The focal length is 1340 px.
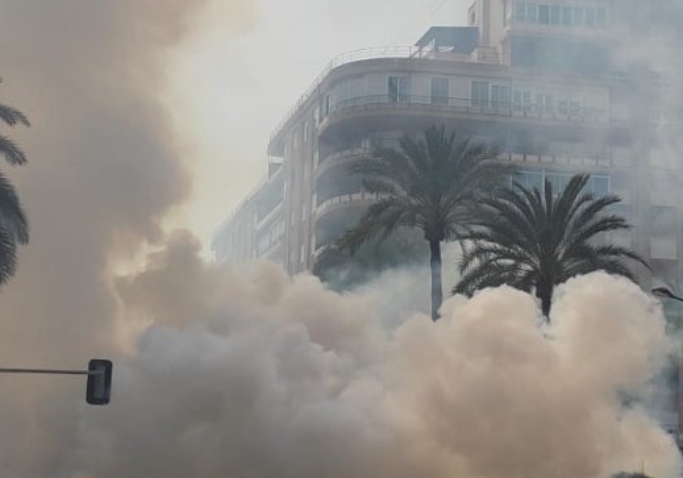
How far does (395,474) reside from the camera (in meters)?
39.8

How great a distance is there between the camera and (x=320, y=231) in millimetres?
77241

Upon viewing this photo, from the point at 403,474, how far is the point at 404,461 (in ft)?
1.28

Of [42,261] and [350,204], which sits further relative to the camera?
[350,204]

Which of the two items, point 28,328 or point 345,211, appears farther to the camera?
point 345,211

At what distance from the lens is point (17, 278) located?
42239mm

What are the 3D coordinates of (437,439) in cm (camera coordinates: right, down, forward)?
(288, 604, 4055)

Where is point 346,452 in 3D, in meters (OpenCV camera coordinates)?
(0.14, 6.25, 39.24)

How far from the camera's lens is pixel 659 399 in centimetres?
7469

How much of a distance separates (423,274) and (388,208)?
17.5m

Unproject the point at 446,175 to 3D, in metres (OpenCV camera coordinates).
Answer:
(3.76, -2.26, 48.39)

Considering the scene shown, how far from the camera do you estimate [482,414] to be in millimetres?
41070

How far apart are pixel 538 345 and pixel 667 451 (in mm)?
9472

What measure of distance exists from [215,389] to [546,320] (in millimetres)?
11947

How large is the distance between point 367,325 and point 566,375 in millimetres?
7700

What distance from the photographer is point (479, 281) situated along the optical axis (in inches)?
1878

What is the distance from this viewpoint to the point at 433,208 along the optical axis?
48.4 meters

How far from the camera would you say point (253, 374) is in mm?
39792

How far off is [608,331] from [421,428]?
23.4 feet

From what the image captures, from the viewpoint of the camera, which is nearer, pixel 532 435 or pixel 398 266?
pixel 532 435

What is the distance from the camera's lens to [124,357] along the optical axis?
4095 cm
